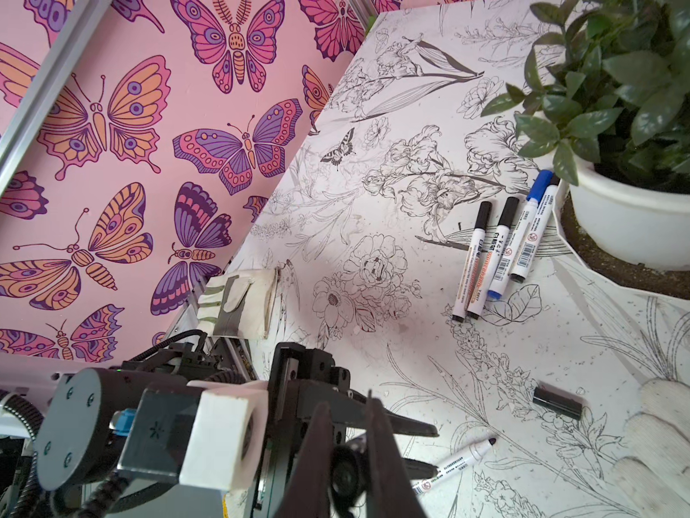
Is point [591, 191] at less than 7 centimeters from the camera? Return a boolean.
false
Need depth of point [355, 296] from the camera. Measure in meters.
About 0.434 meters from the camera.
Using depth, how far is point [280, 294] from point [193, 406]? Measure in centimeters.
42.5 centimeters
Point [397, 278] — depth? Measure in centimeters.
It's roughly 40.0 centimeters from the lens.
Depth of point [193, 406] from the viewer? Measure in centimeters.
About 11.6 centimeters from the camera.
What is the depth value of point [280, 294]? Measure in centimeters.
53.7 centimeters from the camera.
